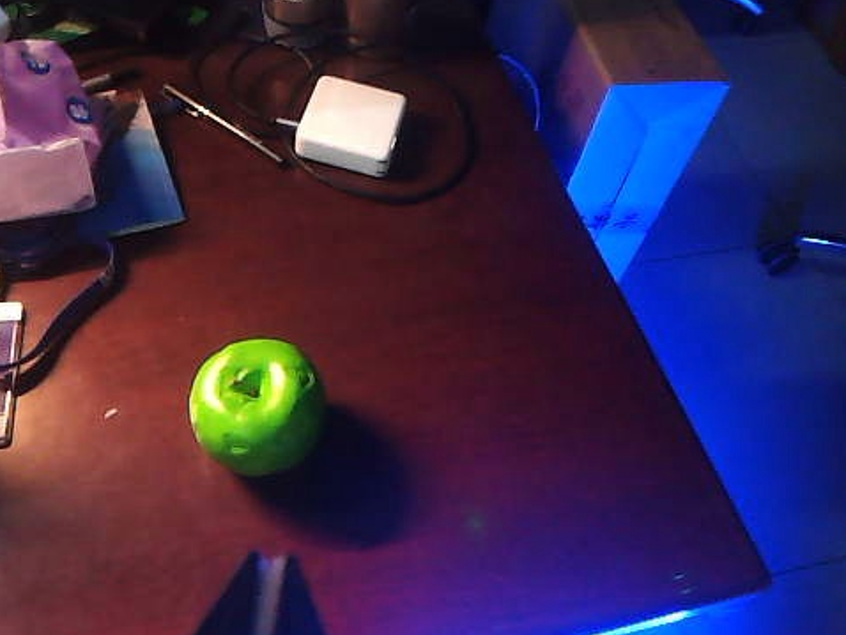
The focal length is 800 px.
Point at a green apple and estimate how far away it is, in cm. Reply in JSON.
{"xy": [255, 404], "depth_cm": 46.3}
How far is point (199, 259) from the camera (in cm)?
60.7
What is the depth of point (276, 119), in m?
0.693
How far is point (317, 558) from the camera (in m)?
0.479
